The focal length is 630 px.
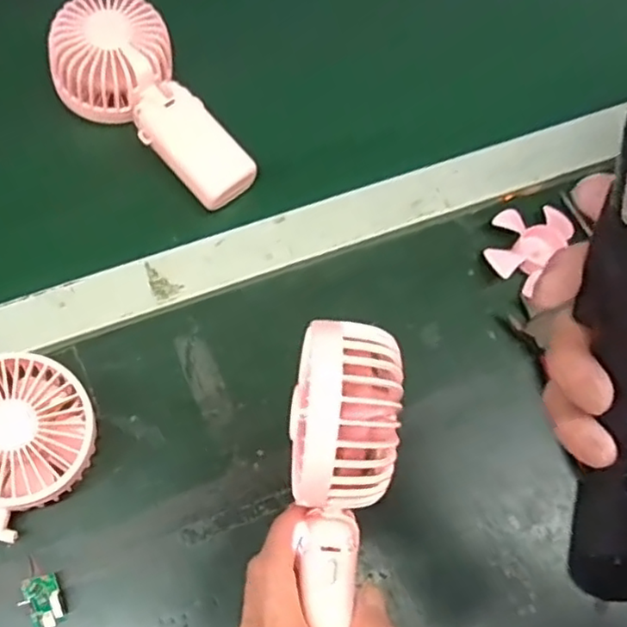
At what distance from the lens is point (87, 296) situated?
412 mm

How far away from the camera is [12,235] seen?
0.558 m

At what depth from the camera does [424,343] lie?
45.5 centimetres

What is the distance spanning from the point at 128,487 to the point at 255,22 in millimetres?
541

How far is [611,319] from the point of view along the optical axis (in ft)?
0.813

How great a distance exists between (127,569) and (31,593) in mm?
56

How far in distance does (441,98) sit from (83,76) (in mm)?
398

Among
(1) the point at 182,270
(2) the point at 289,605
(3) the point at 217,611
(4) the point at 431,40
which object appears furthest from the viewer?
(4) the point at 431,40

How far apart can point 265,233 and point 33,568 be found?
269 mm

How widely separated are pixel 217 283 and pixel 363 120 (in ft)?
1.277

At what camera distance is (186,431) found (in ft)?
1.275

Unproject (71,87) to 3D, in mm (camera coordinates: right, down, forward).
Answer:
(-177, -158, 466)

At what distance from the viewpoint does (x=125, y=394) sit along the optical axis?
0.388m

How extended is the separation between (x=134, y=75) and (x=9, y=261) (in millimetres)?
206

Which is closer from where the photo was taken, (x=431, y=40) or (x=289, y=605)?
(x=289, y=605)

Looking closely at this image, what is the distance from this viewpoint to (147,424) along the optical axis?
15.05 inches

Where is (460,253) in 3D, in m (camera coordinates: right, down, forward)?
(0.096, -0.036, 0.485)

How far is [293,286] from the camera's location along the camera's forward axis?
0.446m

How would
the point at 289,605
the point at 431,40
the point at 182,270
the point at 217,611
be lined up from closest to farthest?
the point at 289,605 → the point at 217,611 → the point at 182,270 → the point at 431,40

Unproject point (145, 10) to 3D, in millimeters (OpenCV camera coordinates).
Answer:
(-126, -211, 488)

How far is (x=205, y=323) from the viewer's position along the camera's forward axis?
1.367 feet
